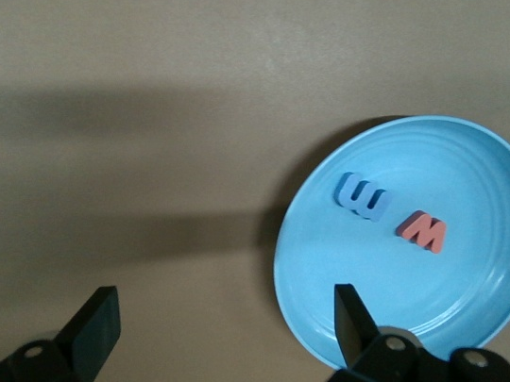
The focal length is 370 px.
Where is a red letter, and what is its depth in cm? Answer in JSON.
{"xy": [420, 231], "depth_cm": 26.1}
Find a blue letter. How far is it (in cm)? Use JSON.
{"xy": [364, 197], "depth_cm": 25.3}
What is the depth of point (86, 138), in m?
0.23
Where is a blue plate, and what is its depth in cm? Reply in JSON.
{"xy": [475, 306], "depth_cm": 28.1}
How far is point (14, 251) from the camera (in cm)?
23.8
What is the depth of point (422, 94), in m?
0.25
